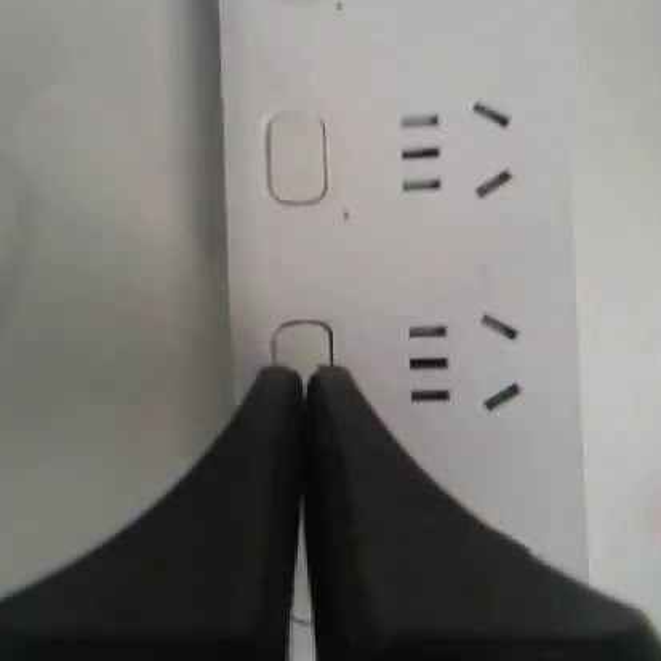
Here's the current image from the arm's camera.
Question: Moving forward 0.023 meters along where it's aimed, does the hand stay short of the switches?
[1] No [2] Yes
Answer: 2

